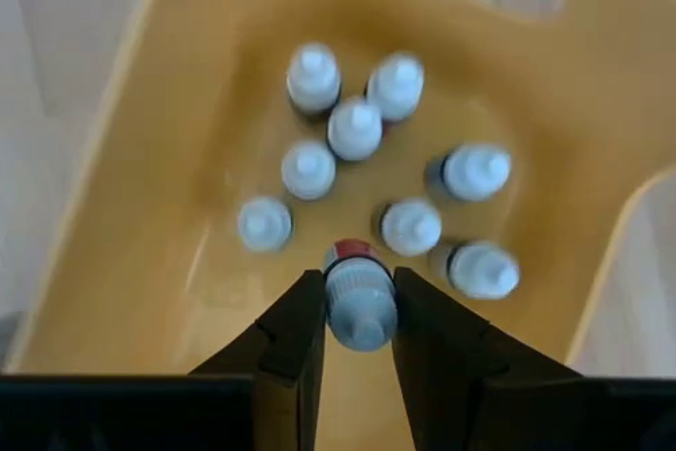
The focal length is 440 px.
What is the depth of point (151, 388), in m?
0.034
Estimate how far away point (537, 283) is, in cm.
15.5
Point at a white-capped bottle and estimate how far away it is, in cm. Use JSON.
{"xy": [309, 159], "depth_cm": 13.7}
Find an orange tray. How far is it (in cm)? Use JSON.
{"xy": [602, 88], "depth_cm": 12.7}
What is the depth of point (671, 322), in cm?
19.1
